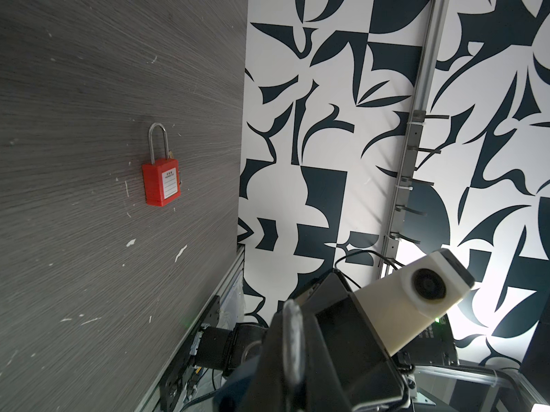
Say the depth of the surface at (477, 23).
50.0cm.
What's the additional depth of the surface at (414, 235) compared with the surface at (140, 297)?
35.1cm.
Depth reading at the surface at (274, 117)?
63.5cm.
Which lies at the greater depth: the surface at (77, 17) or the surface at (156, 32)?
The surface at (156, 32).
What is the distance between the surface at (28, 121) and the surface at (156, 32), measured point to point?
16.3cm.
